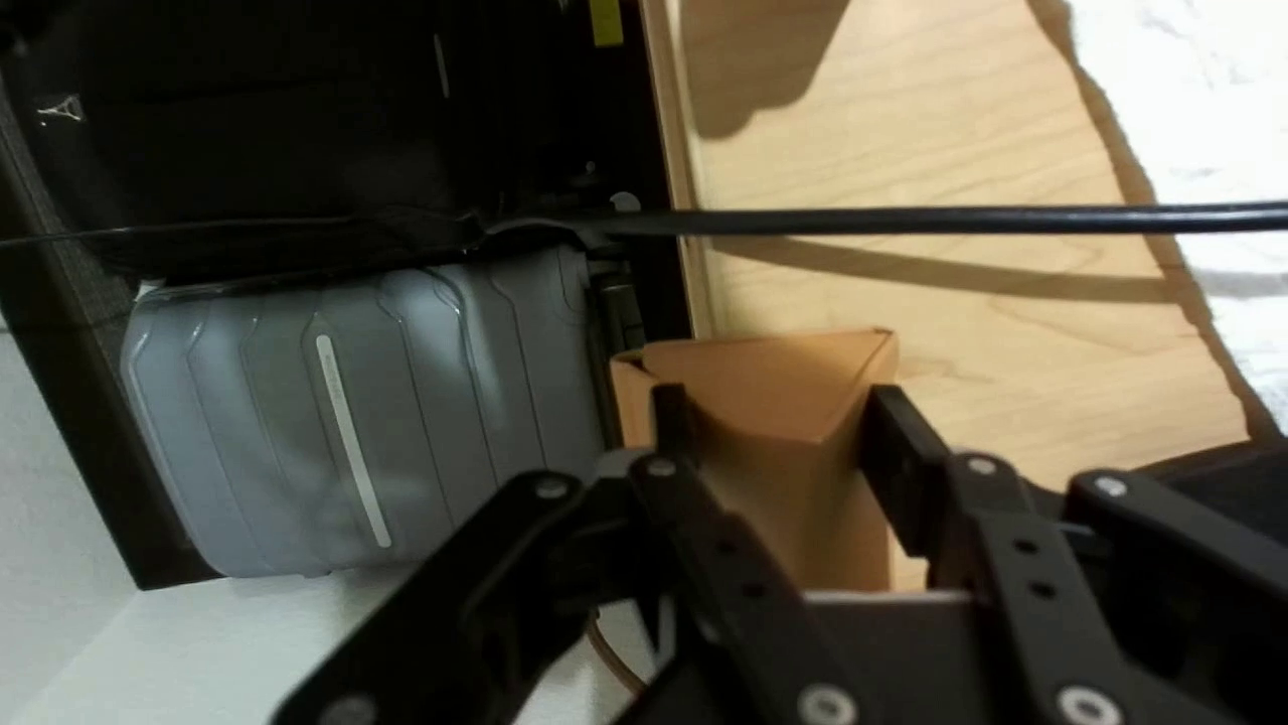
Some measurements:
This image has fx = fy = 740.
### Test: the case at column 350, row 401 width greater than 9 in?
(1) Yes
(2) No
1

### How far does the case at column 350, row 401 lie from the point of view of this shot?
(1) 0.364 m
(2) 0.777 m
2

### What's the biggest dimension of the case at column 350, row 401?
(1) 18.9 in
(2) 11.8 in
1

